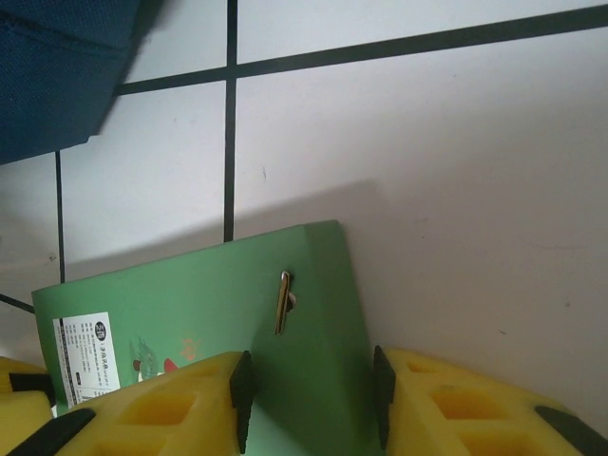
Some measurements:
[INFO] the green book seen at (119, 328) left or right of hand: Left.
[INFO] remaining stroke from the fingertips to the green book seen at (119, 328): 1.2 in.
